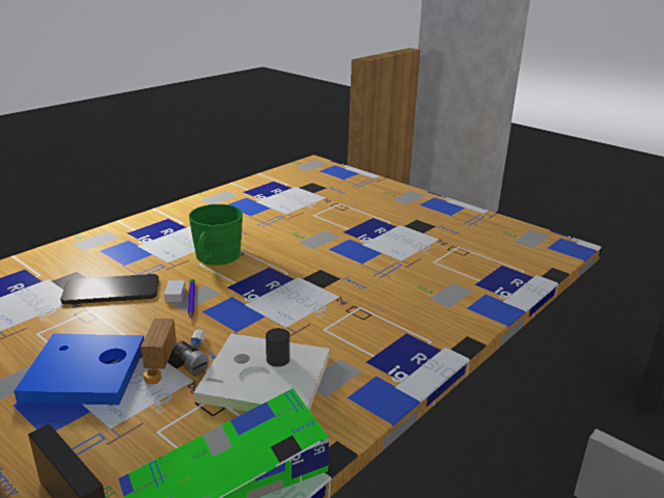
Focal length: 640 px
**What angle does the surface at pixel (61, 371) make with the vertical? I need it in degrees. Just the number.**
90

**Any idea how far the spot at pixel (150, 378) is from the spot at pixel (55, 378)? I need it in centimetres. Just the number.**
11.4

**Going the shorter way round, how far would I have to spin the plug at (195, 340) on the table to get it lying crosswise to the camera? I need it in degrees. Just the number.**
85

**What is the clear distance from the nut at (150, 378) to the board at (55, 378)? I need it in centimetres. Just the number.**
1.8

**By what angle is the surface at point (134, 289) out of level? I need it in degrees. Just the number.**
1

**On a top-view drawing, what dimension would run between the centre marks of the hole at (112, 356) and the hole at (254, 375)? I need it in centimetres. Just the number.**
19.0

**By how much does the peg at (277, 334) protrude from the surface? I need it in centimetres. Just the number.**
3.9

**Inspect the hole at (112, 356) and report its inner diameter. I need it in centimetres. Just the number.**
3.5

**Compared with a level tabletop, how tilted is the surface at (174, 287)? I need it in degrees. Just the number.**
0

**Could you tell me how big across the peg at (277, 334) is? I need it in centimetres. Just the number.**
3.2

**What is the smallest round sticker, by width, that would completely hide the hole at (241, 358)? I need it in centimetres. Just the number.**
2.2

